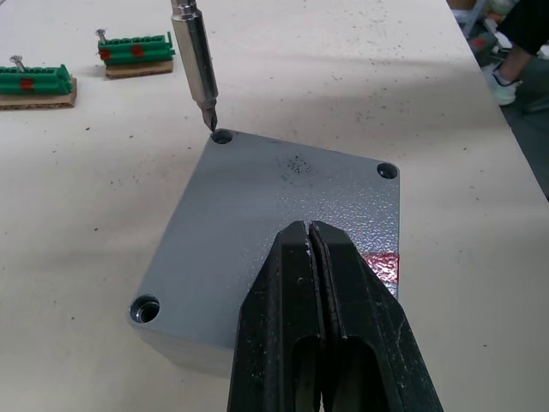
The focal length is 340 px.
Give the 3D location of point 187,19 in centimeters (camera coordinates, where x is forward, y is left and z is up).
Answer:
(9.2, 2.4, 5.1)

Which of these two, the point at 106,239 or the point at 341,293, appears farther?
the point at 106,239

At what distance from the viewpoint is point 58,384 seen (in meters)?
0.120

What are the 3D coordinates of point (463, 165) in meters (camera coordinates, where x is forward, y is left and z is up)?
(0.201, -0.112, 0.023)

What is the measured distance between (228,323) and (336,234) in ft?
0.122

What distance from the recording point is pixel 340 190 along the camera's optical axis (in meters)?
0.114

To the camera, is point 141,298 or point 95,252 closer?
point 141,298

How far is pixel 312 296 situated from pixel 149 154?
0.148 meters

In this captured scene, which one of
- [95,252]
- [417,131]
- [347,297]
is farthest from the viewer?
[417,131]

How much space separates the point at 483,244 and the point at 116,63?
24.6cm

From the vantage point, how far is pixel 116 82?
21.9 cm

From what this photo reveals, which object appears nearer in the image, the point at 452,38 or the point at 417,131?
the point at 417,131

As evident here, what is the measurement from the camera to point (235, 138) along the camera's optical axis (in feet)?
0.407

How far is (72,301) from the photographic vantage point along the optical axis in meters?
0.137

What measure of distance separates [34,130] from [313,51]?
7.61 inches

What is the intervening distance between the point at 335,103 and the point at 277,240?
0.522 ft

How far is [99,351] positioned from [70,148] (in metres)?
0.112

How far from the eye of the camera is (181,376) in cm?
12.6

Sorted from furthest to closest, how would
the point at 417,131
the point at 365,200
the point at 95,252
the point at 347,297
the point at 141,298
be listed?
the point at 417,131 > the point at 95,252 > the point at 365,200 > the point at 141,298 > the point at 347,297

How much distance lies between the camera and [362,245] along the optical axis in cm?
10.3

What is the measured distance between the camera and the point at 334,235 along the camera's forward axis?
0.297ft

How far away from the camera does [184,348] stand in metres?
0.096

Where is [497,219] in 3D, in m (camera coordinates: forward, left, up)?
(0.180, -0.119, -0.008)
